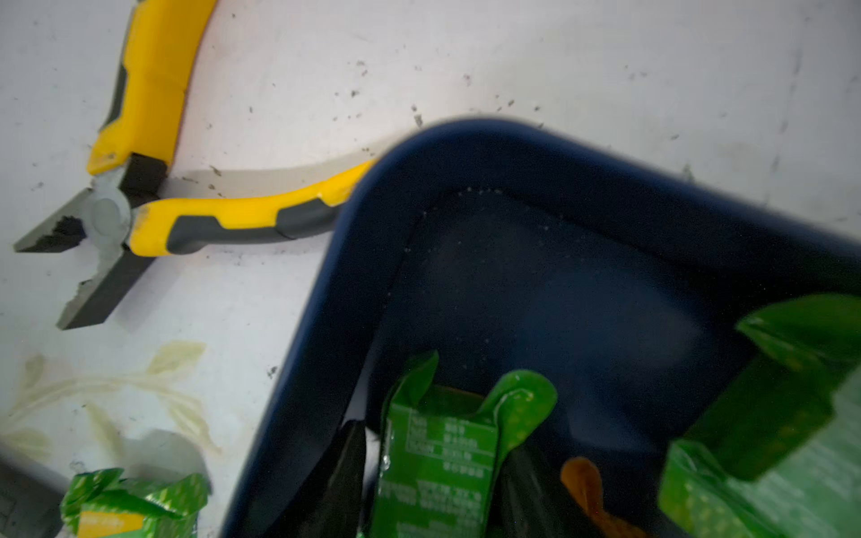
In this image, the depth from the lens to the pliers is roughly 9.9 centimetres.
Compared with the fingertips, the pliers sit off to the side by 9.7 centimetres to the left.
